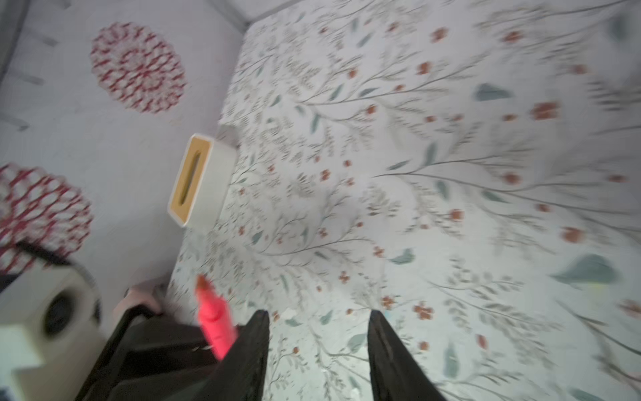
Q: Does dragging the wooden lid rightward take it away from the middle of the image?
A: no
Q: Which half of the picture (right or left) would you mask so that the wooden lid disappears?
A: left
